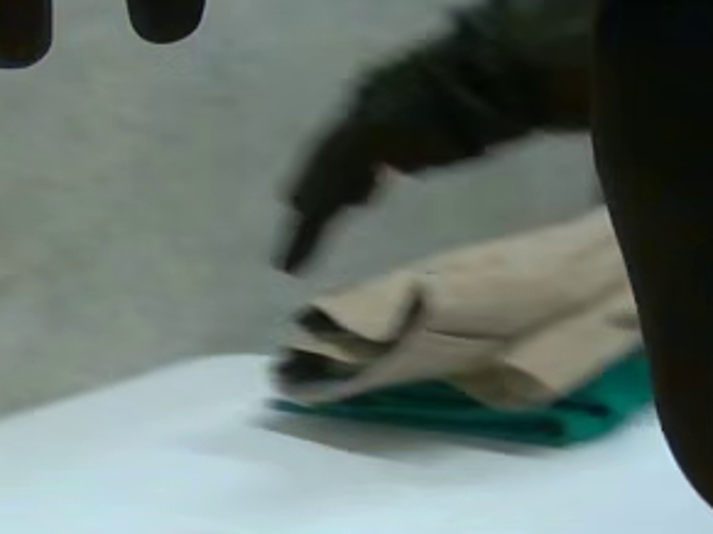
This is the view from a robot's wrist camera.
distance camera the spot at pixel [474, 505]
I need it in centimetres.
~46.3 centimeters

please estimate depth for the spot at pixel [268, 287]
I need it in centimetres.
~102.7 centimeters

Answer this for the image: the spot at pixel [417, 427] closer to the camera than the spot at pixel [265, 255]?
Yes

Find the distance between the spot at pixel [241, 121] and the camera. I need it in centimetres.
~99.2 centimeters

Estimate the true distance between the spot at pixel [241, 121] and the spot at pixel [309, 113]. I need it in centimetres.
~11.5 centimeters

